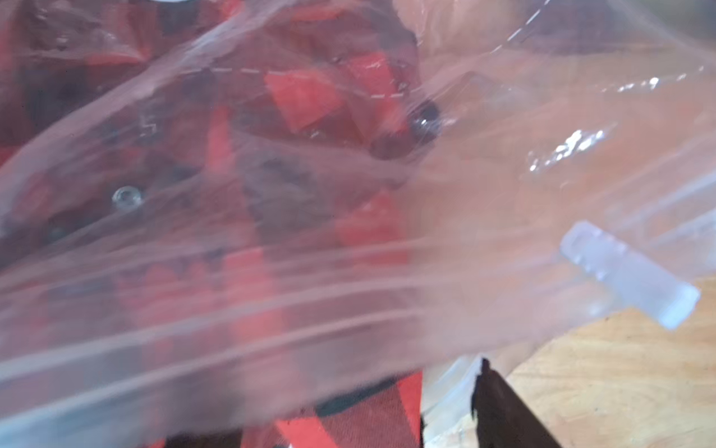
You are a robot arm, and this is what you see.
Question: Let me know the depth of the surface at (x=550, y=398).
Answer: ~224 mm

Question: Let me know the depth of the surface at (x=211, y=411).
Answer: ~187 mm

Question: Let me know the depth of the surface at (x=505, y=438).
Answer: ~82 mm

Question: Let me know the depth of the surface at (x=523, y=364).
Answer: ~227 mm

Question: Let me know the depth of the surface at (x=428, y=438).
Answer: ~228 mm

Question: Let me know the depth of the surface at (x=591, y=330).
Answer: ~224 mm

